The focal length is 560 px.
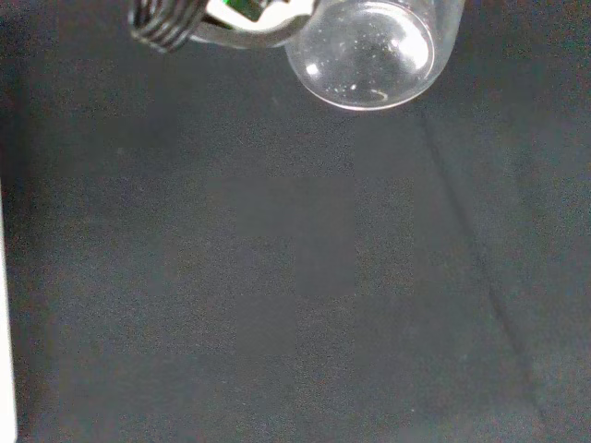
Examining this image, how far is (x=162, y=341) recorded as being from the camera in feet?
1.04

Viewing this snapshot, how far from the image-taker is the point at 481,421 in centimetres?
29.8

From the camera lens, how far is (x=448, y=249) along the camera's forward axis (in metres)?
0.34

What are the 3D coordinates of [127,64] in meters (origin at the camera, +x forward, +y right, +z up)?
(0.392, -0.117, 0.109)

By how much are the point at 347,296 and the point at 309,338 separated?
32mm

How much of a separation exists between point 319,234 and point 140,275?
0.11 m

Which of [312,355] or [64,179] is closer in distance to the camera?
[312,355]

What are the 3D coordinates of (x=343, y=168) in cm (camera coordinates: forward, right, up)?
(35.8, 2.9, 3.4)

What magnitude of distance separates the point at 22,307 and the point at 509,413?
27.4 centimetres

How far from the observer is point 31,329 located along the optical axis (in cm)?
32.0

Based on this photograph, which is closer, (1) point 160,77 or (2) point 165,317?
(2) point 165,317

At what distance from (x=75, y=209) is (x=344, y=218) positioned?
0.544ft

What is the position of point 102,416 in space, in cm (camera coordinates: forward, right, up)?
(30.2, -10.3, -10.3)

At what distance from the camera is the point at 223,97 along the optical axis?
1.247 ft

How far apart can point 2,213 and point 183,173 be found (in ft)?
0.36

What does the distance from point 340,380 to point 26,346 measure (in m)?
0.17

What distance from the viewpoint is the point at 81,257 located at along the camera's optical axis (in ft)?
1.10

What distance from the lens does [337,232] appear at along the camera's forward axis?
1.118 feet

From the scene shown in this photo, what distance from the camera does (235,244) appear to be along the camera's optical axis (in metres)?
0.34

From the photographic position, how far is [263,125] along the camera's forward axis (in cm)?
37.1

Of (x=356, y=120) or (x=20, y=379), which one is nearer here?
(x=20, y=379)
